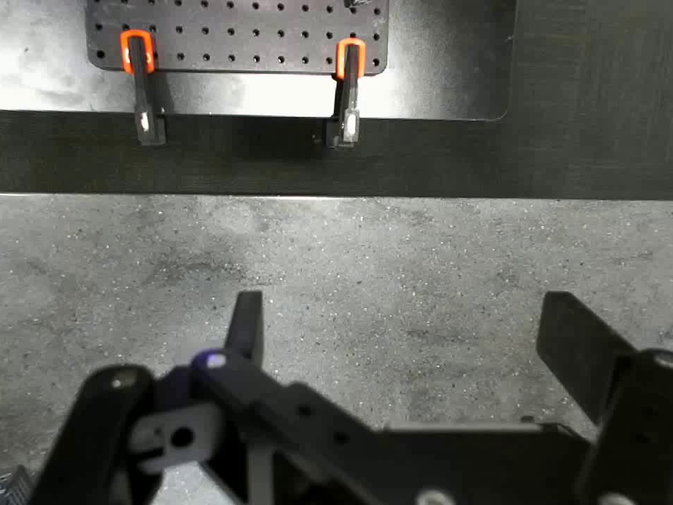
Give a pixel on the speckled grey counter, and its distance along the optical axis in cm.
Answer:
(376,266), 61.7 cm
